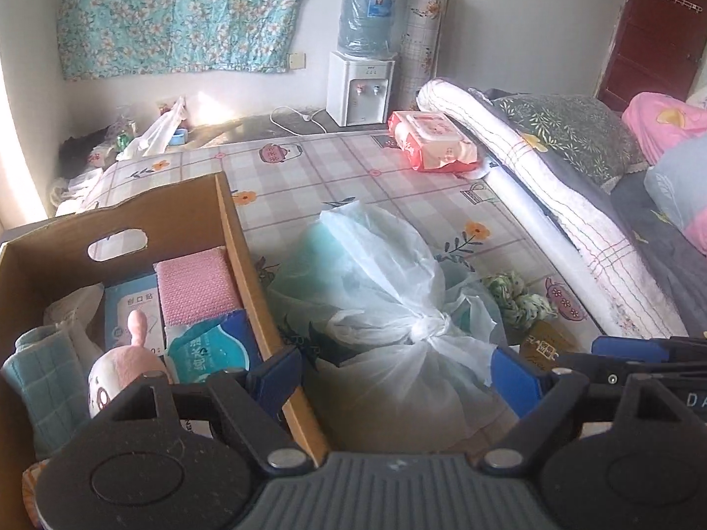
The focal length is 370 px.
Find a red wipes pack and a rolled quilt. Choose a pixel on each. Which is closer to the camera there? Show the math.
Red wipes pack: at (432, 141), depth ≈ 58.2 cm
Rolled quilt: at (551, 195), depth ≈ 51.7 cm
Depths: 51.7 < 58.2
Closer to the camera: rolled quilt
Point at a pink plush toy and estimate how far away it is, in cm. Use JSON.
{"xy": [122, 368], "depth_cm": 20.6}
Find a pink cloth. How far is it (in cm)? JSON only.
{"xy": [196, 284], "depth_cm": 33.1}
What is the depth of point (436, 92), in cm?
70.5
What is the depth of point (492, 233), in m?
0.520
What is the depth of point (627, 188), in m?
0.641
